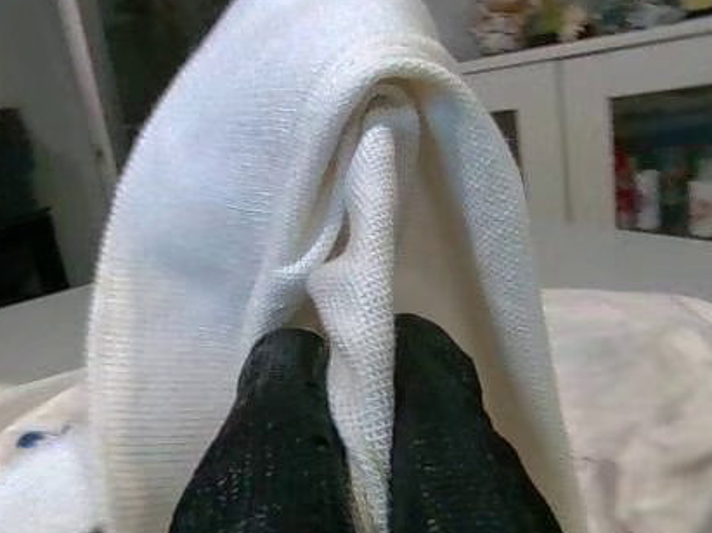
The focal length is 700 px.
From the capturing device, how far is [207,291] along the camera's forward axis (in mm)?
111

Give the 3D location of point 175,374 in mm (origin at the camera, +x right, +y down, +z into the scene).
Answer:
(-29, 17, 109)

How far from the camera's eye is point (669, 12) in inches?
40.70

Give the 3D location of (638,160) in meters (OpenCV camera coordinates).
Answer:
(0.422, -0.160, 1.105)

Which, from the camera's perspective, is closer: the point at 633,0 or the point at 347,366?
the point at 347,366

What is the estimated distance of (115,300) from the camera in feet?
0.381

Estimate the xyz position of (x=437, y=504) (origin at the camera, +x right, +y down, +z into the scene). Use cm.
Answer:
(0.7, 2.1, 6.1)

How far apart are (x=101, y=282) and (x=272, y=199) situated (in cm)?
4.1

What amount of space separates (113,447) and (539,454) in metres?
0.064

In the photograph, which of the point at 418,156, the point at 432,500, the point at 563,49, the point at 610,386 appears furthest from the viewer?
the point at 563,49

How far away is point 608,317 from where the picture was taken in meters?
0.522

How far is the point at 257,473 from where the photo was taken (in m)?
0.060

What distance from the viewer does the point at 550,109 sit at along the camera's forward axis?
43.27 inches

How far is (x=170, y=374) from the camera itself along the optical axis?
110 mm

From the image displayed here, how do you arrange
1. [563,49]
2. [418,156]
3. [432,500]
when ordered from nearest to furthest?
[432,500] → [418,156] → [563,49]

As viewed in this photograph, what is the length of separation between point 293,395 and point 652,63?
1.073 meters

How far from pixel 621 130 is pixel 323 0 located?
41.35 inches

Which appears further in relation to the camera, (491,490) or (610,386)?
(610,386)

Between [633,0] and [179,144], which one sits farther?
[633,0]

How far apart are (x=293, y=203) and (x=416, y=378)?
0.028 metres

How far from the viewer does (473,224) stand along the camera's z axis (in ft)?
0.309

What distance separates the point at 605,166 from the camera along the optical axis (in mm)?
1091
